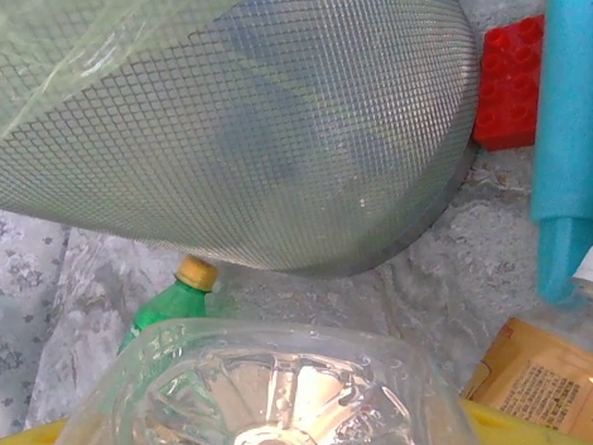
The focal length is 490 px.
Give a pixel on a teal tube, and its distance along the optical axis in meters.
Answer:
[578, 105], 0.224 meters

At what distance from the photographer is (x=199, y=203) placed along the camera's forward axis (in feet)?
0.68

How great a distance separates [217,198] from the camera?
0.21 meters

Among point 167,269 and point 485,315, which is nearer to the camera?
point 485,315

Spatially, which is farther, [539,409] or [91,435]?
[539,409]

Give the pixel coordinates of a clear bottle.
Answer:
(275,426)

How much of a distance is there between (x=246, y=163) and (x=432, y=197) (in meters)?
0.12

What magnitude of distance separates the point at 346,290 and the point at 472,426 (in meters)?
0.24

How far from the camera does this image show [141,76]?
0.489ft

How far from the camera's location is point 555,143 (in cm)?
22.7

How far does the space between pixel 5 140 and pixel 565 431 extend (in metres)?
0.20

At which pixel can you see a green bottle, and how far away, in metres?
(169,306), 0.370 metres

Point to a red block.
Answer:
[510, 80]

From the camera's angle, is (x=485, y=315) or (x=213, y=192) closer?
(x=213, y=192)

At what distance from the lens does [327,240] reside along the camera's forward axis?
0.27 meters

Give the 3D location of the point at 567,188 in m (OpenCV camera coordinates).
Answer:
(0.115, -0.014, 0.219)

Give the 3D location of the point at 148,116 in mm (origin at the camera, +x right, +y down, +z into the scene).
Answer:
(-49, -35, 162)

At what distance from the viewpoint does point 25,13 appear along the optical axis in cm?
11.2

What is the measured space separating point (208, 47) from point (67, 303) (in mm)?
555

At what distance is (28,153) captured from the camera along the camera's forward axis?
0.15 meters

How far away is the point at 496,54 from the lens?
0.27 meters
